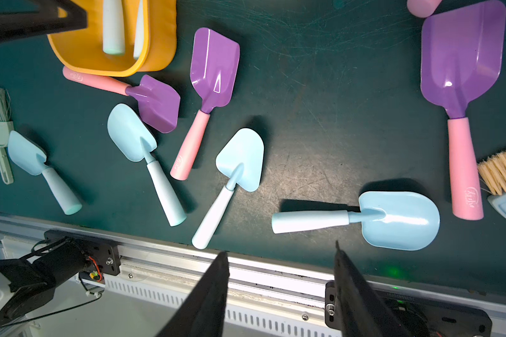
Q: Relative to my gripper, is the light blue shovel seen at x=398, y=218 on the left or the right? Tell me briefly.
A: Easy: right.
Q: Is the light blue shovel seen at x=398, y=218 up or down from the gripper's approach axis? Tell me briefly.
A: You'd move down.
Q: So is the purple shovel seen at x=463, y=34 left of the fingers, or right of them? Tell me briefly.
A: Right.
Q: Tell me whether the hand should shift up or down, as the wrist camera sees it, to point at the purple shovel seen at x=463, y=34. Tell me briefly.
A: Camera frame says up.
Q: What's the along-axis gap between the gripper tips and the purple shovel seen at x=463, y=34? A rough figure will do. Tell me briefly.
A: Roughly 171 millimetres ahead of the tips.
